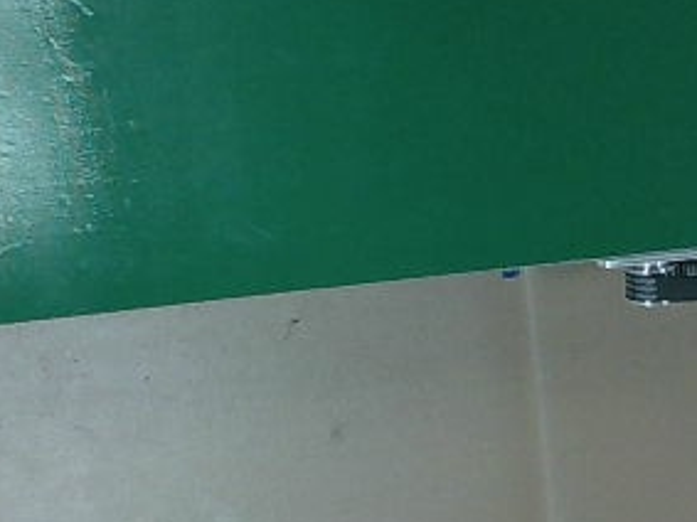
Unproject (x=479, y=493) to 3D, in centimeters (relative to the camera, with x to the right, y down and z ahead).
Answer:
(5.6, 10.0, 49.3)

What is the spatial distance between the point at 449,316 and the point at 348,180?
0.347ft

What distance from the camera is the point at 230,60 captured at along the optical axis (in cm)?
38.3

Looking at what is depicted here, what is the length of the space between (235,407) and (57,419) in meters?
0.075

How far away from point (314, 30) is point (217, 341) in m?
0.157

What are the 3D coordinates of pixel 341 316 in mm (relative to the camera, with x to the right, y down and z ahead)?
(-3, 23, 477)

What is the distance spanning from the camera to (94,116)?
15.39 inches

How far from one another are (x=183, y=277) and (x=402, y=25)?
0.115 meters

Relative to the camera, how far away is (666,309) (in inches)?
18.35

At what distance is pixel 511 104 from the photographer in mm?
380

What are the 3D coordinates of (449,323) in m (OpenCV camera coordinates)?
(0.042, 0.026, 0.474)

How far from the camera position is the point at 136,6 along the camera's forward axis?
0.381m

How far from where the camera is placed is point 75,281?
0.405 m

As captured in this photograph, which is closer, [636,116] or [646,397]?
[636,116]

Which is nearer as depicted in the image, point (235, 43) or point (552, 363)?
point (235, 43)

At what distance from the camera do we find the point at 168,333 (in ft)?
1.587

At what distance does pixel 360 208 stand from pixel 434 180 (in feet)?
0.089

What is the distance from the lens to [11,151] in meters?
0.396

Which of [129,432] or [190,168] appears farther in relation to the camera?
[129,432]

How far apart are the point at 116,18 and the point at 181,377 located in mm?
167

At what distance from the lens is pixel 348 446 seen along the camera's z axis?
1.612 ft
